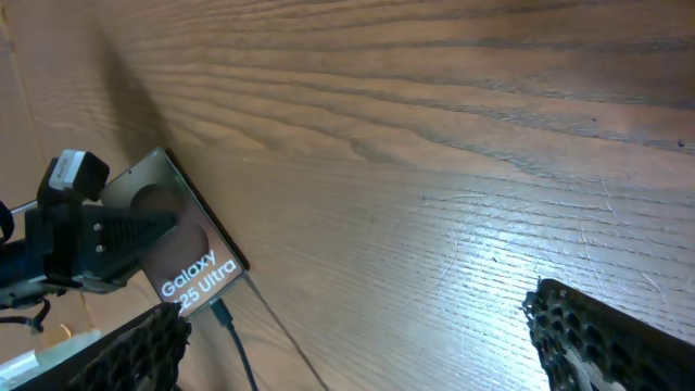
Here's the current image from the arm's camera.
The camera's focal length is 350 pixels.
For alignment with the phone near 193,262, what lateral step should the arm take? Use mm.
left: 140 mm
Distance the end effector must still advance to draw even with the phone near 193,262? Use mm.
196 mm
